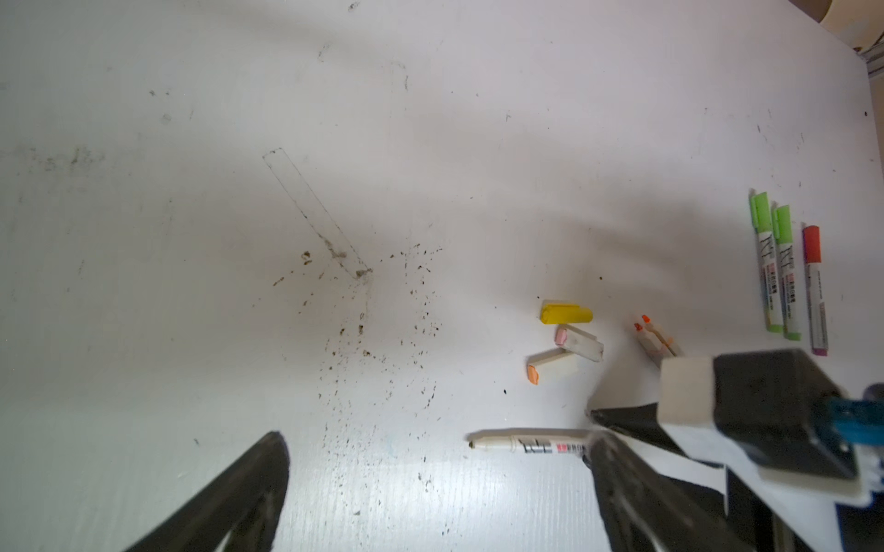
- Left of the end effector or right of it, where's the green pen cap at (759, 208)? Reply in plain English.
- Compared with the jaws, the green pen cap at (759, 208) is off to the right.
- Give the depth of the green pen cap at (759, 208) relative to the camera. Measure in millimeters. No need to be exact. Reply in plain English.
- Measured from the camera, the green pen cap at (759, 208) is 336 mm away.
